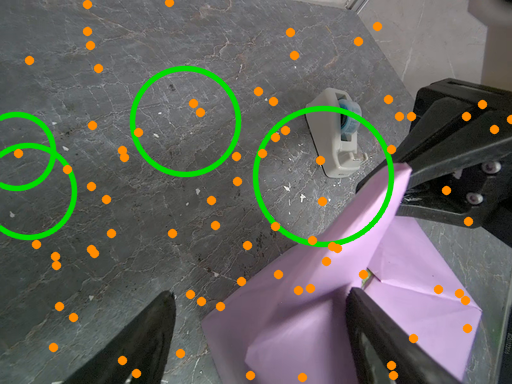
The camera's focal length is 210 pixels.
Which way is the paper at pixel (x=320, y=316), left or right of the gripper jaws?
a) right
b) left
a
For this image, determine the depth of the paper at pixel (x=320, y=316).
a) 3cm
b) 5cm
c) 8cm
c
